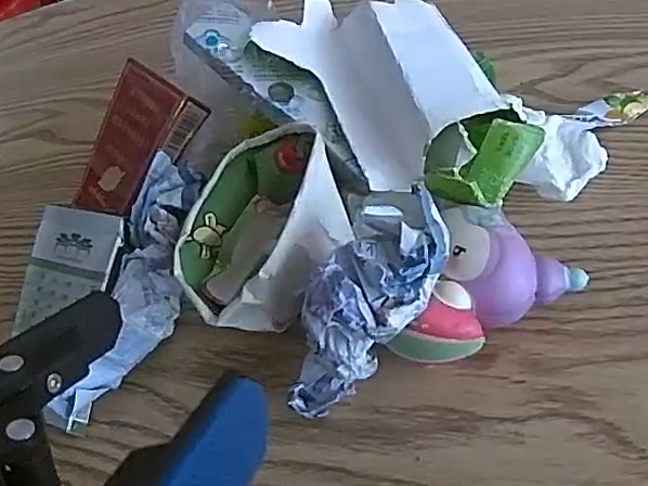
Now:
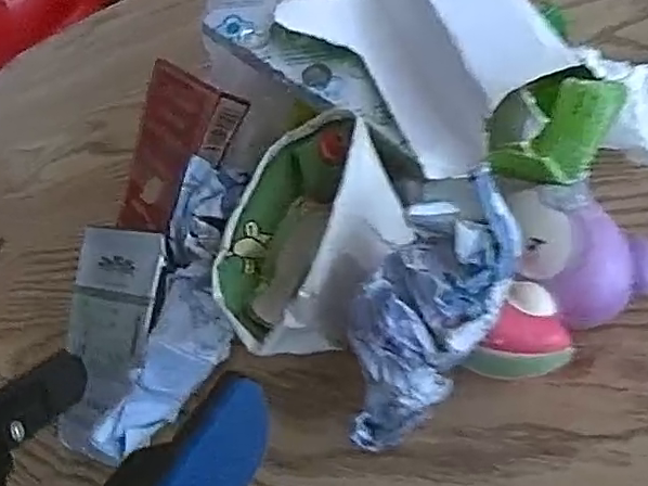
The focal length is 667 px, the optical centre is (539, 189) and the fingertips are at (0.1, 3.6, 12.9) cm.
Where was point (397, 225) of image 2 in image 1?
[343, 227]
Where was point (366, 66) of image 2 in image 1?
[324, 90]
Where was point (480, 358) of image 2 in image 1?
[406, 340]
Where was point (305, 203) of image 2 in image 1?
[261, 202]
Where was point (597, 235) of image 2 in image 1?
[510, 250]
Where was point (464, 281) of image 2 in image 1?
[404, 270]
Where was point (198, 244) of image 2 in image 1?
[157, 230]
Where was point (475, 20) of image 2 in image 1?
[422, 61]
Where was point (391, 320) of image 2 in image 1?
[343, 297]
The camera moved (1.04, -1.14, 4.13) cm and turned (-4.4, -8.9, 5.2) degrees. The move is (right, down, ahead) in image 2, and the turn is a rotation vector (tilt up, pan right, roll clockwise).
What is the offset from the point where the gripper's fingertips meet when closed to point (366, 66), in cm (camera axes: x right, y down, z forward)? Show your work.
Same point in image 1: (324, 90)
Lens distortion: too large to triangulate
Depth by eye: about 24.1 cm
Right of the camera: about -6.5 cm
Down from the camera: about -4.6 cm
From the fingertips = (right, down, depth) - fingertips = (-6.5, -4.6, 24.1) - (0.1, 3.6, 12.9) = (-6.6, -8.2, 11.2) cm
Between the fingers? no
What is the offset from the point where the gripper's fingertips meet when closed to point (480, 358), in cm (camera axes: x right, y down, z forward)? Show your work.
Same point in image 1: (406, 340)
Lens distortion: small
With the camera's turn undone = (406, 340) rotated by (4.4, 8.9, -5.2) degrees = (524, 291)
Shift in y = 291 - 358 = -67 px
Pixels from centre = 291 - 189 = 102 px
Depth = (focal length * move down - pixels from centre * move ahead) / shift = (667 * (-1.14) - 102 * 4.13) / (-67) = (-760.38 - 421.26) / (-67) = -1181.64 / (-67) = 17.6 cm
Right of the camera = (x - centre x) * depth / focal length = (480 - 539) * 17.6 / 667 = -1.6 cm
Down from the camera = (y - centre y) * depth / focal length = (358 - 189) * 17.6 / 667 = 4.5 cm
From the fingertips = (right, down, depth) - fingertips = (-1.6, 4.5, 17.6) - (0.1, 3.6, 12.9) = (-1.7, 0.9, 4.7) cm
Between the fingers? no
